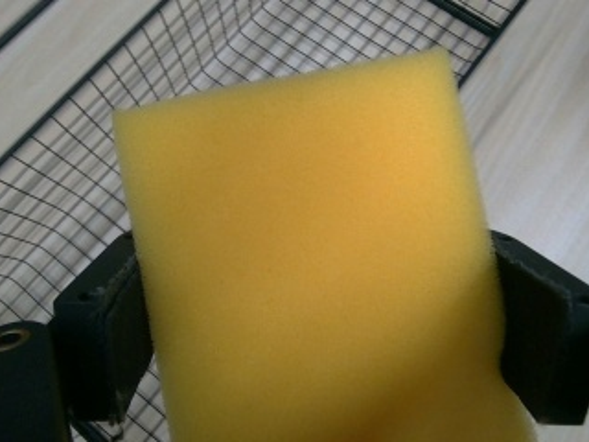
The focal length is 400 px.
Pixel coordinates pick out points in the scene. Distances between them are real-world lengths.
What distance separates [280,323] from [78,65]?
28.2 centimetres

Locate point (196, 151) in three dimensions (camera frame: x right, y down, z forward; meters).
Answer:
(-0.018, -0.013, 0.072)

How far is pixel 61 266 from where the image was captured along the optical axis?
0.24 meters

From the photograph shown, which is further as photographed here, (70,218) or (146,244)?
(70,218)

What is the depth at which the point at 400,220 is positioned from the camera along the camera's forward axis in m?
0.07

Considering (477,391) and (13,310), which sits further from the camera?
(13,310)

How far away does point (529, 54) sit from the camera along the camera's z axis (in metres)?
0.28

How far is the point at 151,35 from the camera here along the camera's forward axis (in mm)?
278

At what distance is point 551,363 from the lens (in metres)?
0.07

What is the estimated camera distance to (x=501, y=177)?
10.27 inches

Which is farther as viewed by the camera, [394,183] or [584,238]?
[584,238]

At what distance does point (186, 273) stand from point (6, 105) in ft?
0.91

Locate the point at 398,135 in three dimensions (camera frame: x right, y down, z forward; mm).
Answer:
(19, -16, 75)

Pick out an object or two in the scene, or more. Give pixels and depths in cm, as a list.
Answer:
- sponge [310, 267]: 7.3 cm

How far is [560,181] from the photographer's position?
26.1cm

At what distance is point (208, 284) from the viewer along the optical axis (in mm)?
73

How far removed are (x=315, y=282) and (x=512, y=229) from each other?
222mm

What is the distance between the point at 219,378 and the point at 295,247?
2.8 cm
